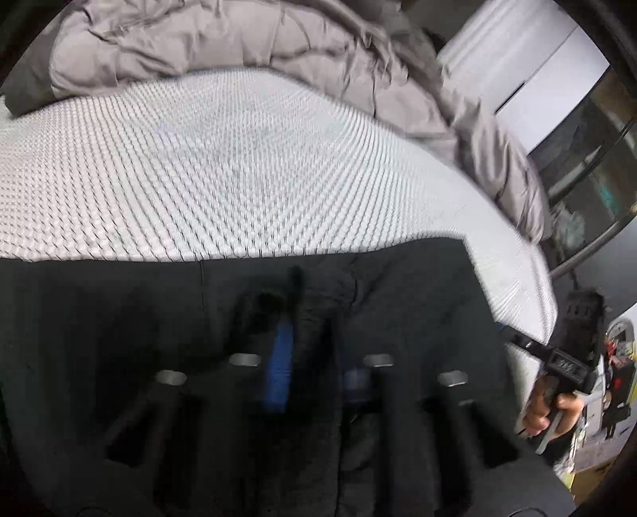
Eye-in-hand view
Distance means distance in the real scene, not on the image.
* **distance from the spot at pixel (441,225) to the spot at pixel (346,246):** 23 centimetres
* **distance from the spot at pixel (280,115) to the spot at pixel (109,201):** 26 centimetres
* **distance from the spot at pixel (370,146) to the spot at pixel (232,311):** 37 centimetres
